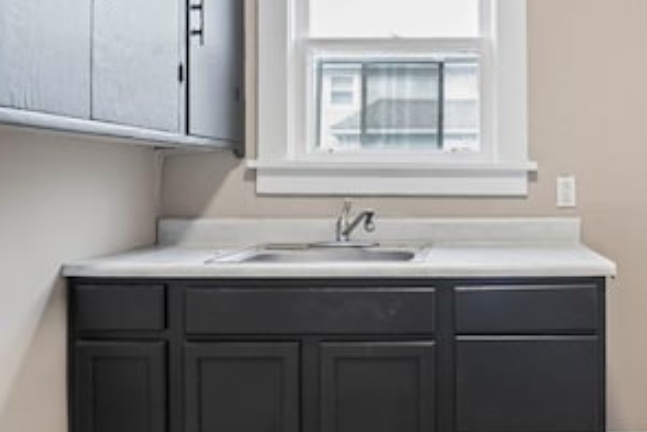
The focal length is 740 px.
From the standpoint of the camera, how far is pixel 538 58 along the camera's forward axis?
272 cm

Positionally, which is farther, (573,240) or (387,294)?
(573,240)

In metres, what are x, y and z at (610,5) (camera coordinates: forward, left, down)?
(2.65, -1.09, -0.80)

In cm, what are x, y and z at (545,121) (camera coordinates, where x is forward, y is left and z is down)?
(273, -85, -36)

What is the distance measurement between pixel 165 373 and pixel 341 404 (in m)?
0.52

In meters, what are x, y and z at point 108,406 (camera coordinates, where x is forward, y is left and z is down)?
(2.35, 0.60, 0.55)

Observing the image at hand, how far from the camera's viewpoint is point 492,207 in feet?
9.10

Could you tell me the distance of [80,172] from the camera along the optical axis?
2.45 m

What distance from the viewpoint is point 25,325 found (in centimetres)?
218

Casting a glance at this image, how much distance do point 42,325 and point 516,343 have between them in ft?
4.36

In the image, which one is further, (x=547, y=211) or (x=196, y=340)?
(x=547, y=211)

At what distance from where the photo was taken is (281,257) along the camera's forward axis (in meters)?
2.77

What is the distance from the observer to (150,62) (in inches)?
82.4

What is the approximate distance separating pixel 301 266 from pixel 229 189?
32.8 inches

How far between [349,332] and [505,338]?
46 cm

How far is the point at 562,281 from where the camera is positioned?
6.89 feet

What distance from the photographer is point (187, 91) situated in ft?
7.78

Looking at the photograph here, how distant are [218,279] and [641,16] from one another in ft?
5.93

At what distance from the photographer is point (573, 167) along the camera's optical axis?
2.71 m

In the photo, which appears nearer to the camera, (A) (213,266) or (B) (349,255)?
(A) (213,266)

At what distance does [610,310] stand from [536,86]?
91 cm
